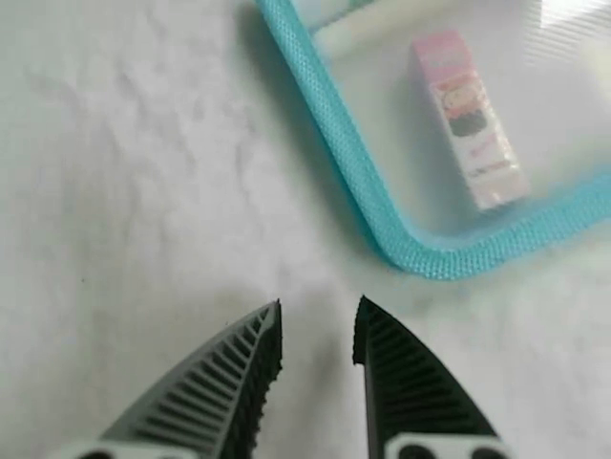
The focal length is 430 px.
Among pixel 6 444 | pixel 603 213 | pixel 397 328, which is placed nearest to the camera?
pixel 397 328

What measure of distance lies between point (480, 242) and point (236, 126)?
10.0 cm

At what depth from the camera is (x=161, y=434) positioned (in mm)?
82

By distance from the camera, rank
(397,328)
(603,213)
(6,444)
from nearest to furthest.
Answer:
(397,328) < (603,213) < (6,444)

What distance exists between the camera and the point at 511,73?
6.03 inches

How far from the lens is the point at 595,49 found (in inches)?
5.87

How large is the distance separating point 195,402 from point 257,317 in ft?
0.11

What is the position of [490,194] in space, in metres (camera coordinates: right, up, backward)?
(0.062, 0.013, -0.144)

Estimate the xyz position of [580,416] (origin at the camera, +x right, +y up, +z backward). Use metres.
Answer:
(0.086, -0.057, -0.134)

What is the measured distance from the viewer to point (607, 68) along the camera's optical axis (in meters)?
0.15

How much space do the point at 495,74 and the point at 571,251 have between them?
0.220 feet

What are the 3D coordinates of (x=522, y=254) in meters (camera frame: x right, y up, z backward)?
(0.072, -0.007, -0.144)

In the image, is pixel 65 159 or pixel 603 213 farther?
pixel 65 159

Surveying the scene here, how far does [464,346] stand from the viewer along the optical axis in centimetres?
14.4

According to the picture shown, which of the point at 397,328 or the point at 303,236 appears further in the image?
the point at 303,236

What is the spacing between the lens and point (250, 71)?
172 mm

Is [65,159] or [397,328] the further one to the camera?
[65,159]

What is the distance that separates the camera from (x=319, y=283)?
155 millimetres

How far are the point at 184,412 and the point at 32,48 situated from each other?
189mm

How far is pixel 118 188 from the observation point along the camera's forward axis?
176 millimetres

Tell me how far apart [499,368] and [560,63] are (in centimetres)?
10.7

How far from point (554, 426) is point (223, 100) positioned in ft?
0.53

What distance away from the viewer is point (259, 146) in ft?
0.55
